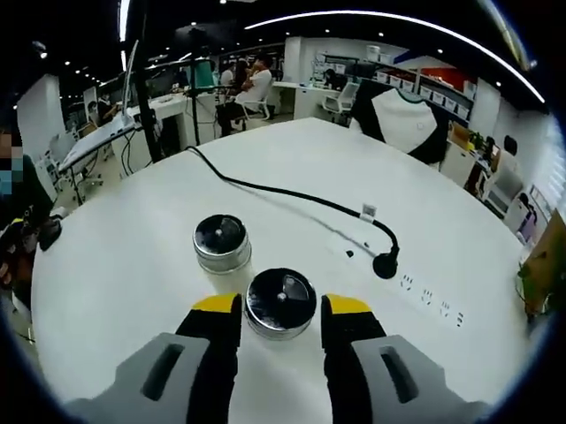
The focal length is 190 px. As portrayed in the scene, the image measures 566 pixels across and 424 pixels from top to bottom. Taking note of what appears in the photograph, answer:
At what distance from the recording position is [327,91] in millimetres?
2731

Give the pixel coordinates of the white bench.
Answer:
(460,230)

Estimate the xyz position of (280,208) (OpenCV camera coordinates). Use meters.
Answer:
(0.000, -0.006, 0.298)

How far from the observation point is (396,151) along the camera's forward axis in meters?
0.585

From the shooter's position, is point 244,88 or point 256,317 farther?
point 244,88

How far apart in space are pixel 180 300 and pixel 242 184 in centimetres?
21.3

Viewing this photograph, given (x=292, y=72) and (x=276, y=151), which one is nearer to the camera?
(x=276, y=151)

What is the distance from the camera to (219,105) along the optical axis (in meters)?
1.769

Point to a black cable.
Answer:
(294, 193)

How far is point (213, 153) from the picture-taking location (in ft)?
1.456

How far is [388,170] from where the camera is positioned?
0.444 meters

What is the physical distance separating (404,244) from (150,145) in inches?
31.36

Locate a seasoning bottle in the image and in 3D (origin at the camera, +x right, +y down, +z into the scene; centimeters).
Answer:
[280, 303], at (0.0, 5.3, 9.9)

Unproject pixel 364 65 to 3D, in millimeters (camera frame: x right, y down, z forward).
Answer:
(1461, -2533, 2248)

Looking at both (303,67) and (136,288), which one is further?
(303,67)

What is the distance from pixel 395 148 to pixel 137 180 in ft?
2.829

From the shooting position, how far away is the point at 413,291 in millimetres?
187

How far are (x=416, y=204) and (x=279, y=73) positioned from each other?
570.9cm

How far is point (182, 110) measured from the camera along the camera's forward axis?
4.689 ft

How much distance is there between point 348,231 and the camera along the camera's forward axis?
26.5 cm
